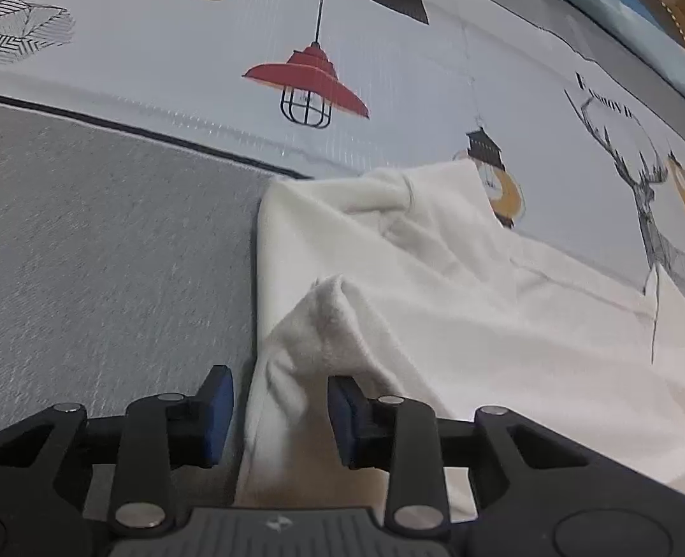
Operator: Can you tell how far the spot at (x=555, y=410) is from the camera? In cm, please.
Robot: about 24.0 cm
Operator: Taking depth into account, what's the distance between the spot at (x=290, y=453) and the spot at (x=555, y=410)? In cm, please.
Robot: about 15.7 cm
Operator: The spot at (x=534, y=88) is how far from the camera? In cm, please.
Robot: about 39.8 cm
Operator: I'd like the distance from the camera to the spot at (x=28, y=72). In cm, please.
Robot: about 19.9 cm
